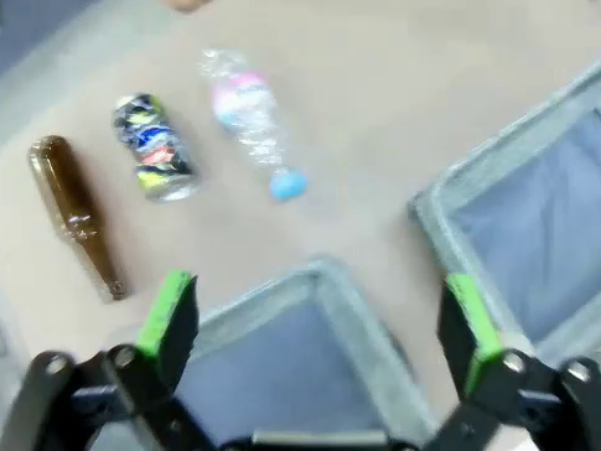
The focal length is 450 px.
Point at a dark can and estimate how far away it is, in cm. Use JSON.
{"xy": [154, 148], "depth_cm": 43.2}
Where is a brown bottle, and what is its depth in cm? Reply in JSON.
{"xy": [76, 214], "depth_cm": 43.5}
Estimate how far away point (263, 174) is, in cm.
45.1
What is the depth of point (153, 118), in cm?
44.3
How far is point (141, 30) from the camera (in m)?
1.51
